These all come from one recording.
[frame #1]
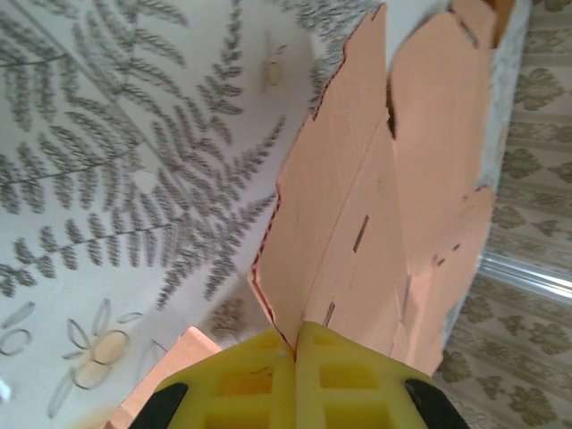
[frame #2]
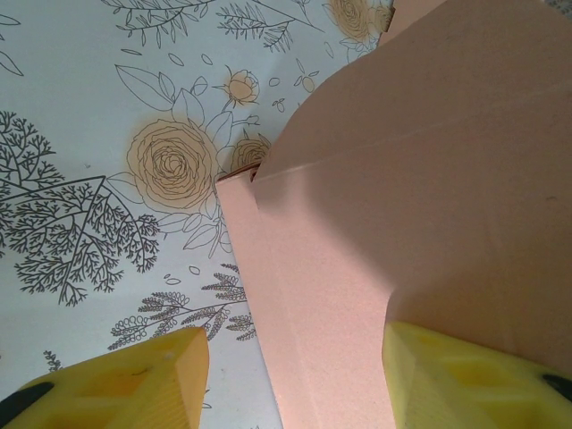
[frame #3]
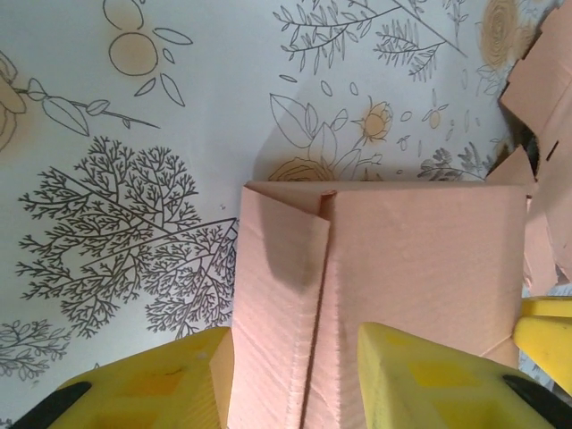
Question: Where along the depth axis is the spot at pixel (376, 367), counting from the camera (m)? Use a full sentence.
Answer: Looking through the camera, the spot at pixel (376, 367) is about 0.074 m away.

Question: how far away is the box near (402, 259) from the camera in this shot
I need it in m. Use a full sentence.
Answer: As far as I can tell, the box near (402, 259) is 0.120 m from the camera.

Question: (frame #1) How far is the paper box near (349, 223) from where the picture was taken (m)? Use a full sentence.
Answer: Along the camera's viewing axis, the paper box near (349, 223) is 0.154 m out.

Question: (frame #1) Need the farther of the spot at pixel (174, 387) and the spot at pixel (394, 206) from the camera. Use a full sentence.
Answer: Of the spot at pixel (174, 387) and the spot at pixel (394, 206), the one with the larger depth is the spot at pixel (394, 206).

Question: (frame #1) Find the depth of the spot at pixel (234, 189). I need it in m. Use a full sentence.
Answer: The camera's distance to the spot at pixel (234, 189) comes out to 0.120 m.

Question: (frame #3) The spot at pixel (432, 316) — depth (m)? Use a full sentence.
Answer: The spot at pixel (432, 316) is at a depth of 0.135 m.

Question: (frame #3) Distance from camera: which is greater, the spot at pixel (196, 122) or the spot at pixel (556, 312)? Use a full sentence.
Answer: Of the spot at pixel (196, 122) and the spot at pixel (556, 312), the one sitting further away is the spot at pixel (556, 312).

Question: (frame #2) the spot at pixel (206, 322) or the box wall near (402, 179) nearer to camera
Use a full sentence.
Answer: Checking the spot at pixel (206, 322) against the box wall near (402, 179), the one with less depth is the box wall near (402, 179).

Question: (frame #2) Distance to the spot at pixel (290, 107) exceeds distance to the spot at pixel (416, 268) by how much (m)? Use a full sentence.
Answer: The depth of the spot at pixel (290, 107) exceeds that of the spot at pixel (416, 268) by 0.109 m.

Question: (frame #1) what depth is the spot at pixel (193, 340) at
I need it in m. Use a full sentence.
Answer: From where the picture was taken, the spot at pixel (193, 340) is about 0.124 m away.

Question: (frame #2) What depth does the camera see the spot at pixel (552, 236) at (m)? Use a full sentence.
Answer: Seen from the camera, the spot at pixel (552, 236) lies at a depth of 0.063 m.

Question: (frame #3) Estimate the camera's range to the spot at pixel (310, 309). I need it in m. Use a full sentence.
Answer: The depth of the spot at pixel (310, 309) is 0.102 m.

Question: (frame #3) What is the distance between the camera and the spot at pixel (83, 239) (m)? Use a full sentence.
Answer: The spot at pixel (83, 239) lies at roughly 0.097 m from the camera.

